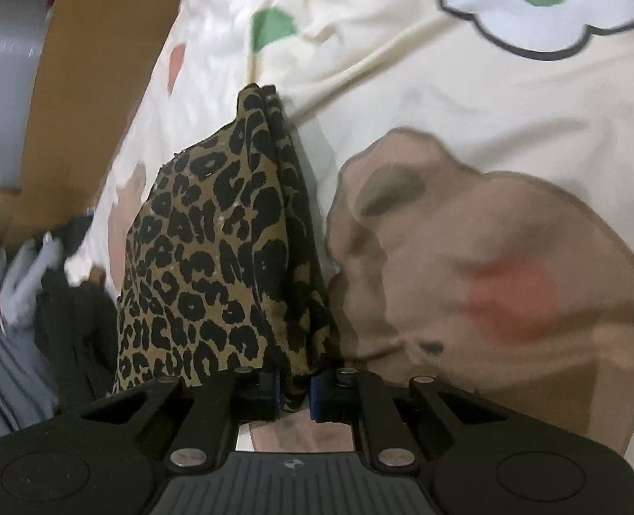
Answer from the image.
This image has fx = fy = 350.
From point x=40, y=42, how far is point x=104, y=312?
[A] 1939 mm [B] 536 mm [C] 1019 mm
[B]
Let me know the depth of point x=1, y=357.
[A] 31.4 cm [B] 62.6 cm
[B]
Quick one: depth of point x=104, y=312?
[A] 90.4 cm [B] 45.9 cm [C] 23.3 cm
[B]
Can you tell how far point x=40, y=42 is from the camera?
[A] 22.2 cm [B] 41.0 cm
[B]
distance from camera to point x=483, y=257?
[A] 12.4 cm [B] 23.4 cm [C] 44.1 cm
[A]
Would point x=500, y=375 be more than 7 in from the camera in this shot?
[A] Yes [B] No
[B]
